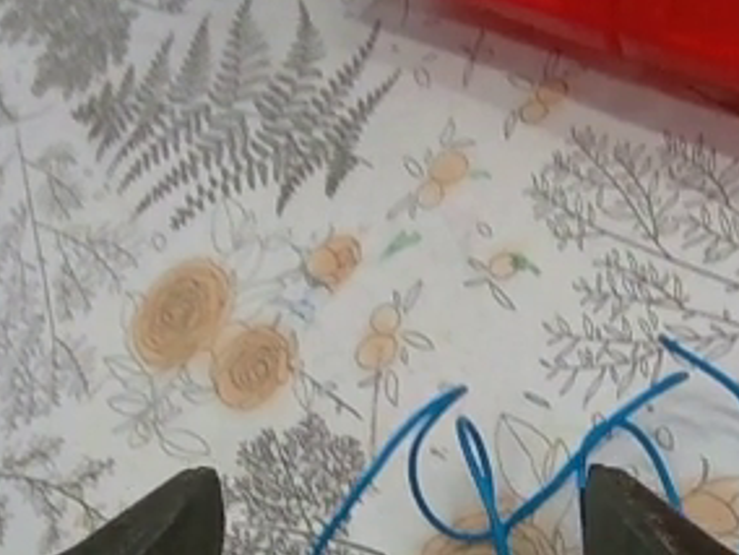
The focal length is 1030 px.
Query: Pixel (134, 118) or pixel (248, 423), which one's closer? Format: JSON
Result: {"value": "pixel (248, 423)"}
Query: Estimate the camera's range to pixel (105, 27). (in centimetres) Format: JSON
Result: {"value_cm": 44.9}
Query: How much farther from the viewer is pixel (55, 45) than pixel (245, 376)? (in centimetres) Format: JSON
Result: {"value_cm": 16.1}
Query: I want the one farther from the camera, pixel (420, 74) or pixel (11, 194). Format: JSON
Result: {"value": "pixel (11, 194)"}
